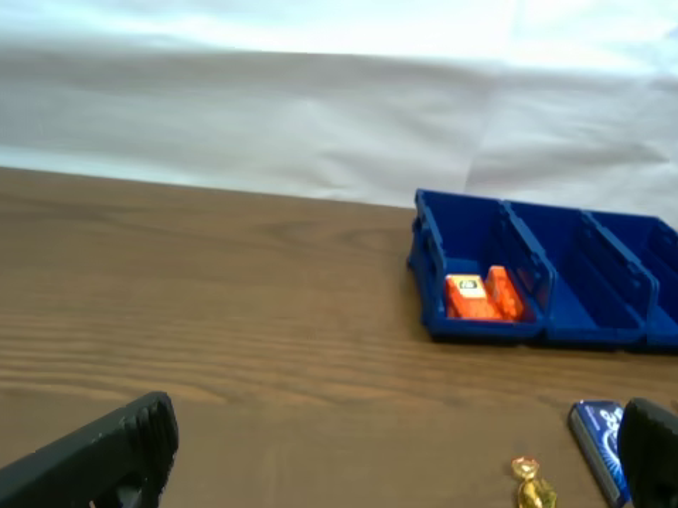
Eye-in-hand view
Input: Tool tip moves 18 centimetres along its heading. Still short of the blue tray located at <622, 287> afterwards? True or false?
Output: True.
Input: Is the blue tray located at <622, 287> found on the right side of the jaws from the camera's view? True or false?
Output: True.
